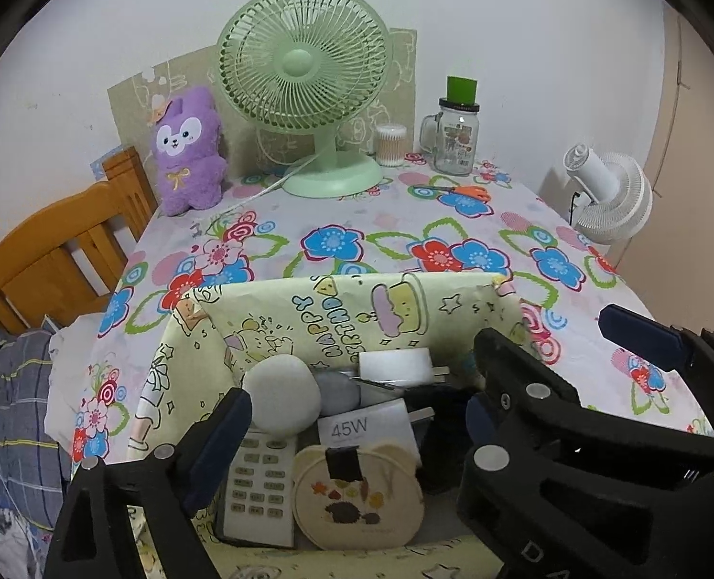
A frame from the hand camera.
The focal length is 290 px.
[INFO] the bear-shaped beige case seen at 358,497 camera range (cm): 13
[INFO] the paper-wrapped box seen at 354,306 camera range (cm): 17
[INFO] the spot at pixel 251,345 camera range (cm): 18
[INFO] the white plug adapter seen at 394,366 camera range (cm): 18
[INFO] the table seen at 392,215 camera range (cm): 39
[INFO] the cotton-swab tub seen at 392,144 camera range (cm): 49
[INFO] the purple plush toy seen at 188,149 z-depth (cm): 38
